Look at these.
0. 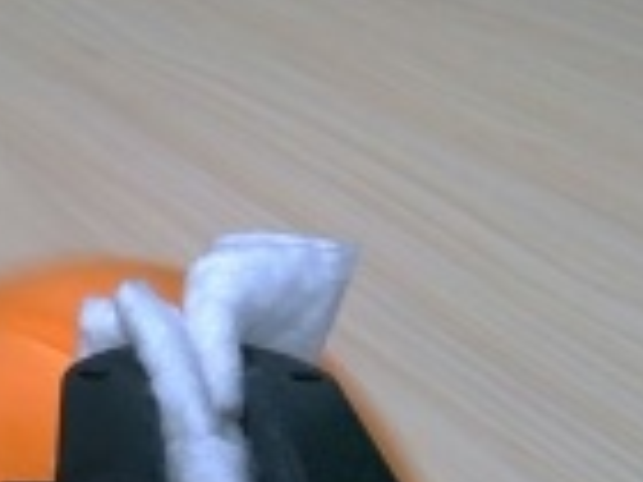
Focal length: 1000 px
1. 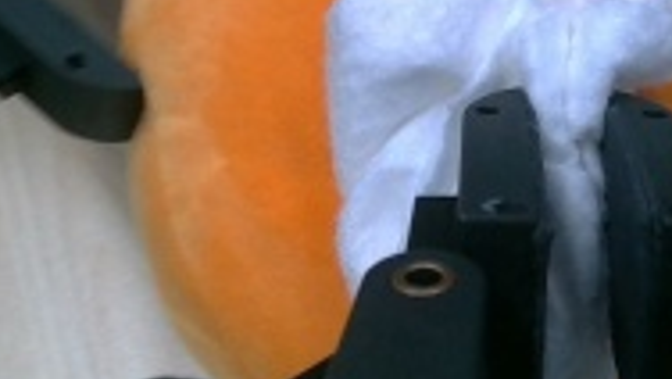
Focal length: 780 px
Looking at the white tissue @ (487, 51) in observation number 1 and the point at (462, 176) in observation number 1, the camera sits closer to the point at (462, 176) in observation number 1.
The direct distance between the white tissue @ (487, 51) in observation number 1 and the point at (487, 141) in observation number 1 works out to 21mm.
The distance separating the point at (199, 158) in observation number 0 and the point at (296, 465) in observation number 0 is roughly 314mm.
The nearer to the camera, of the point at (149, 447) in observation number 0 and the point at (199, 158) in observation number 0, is the point at (149, 447) in observation number 0.
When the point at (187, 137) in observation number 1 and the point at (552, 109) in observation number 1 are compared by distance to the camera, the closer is the point at (552, 109) in observation number 1.
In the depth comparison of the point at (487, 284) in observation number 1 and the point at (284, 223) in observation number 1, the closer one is the point at (487, 284) in observation number 1.
